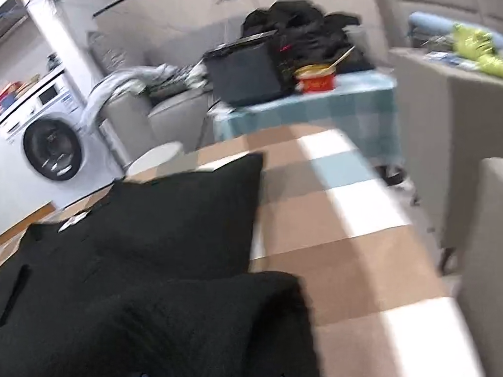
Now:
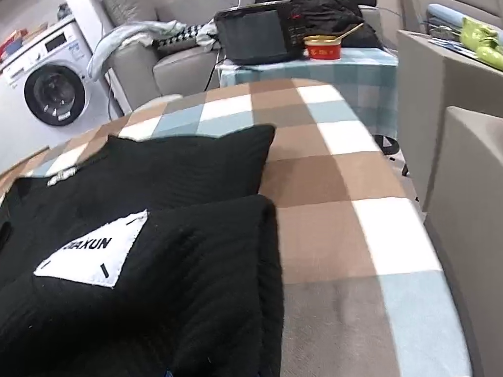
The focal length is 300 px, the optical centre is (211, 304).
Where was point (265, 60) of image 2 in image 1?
[259, 99]
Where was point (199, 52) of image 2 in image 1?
[191, 96]
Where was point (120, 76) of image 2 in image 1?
[115, 126]
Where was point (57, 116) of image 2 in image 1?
[57, 171]
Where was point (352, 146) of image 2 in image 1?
[376, 220]
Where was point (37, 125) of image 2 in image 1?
[37, 180]
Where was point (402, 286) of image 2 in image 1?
out of view
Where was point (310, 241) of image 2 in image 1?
out of view
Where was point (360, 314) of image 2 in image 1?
out of view
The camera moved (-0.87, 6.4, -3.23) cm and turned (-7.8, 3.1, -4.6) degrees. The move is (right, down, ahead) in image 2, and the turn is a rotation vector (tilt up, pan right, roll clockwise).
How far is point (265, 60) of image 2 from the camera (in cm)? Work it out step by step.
In image 1: (259, 99)
Lens distortion: too large to triangulate
Depth by eye ≈ 71.3 cm
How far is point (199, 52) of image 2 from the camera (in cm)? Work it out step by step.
In image 1: (191, 96)
Lens distortion: too large to triangulate
Depth by eye ≈ 117.3 cm
